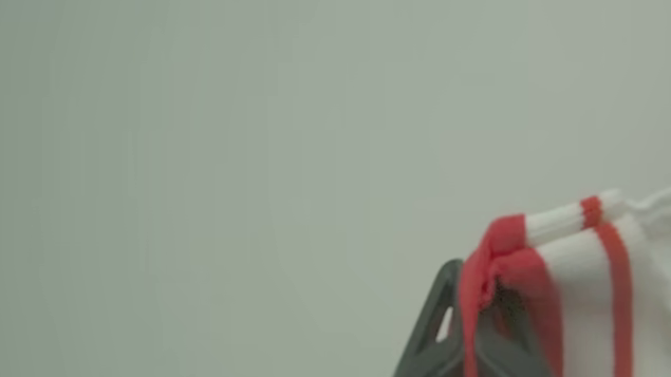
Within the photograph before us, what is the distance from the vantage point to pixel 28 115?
0.419 meters

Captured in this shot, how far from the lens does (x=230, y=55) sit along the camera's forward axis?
1.401 feet

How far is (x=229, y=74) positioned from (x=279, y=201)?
103 mm

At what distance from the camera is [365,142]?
408 mm

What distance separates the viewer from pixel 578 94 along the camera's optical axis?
0.425 metres

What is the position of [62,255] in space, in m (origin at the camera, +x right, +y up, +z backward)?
(-0.183, -0.048, -0.396)

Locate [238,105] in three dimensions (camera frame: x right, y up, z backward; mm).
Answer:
(-68, 60, -418)

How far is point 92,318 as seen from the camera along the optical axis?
0.386 m

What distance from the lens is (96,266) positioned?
0.395m

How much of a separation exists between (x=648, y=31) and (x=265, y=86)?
1.133ft

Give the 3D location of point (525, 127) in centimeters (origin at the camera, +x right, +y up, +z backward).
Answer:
(16.0, 5.4, -41.9)

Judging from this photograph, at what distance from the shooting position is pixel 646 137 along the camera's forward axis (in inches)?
16.63

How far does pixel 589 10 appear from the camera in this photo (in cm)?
43.9

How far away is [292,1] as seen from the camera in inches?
17.28

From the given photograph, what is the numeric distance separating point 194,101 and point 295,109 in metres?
0.071

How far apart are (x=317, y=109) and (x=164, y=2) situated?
13.8 cm
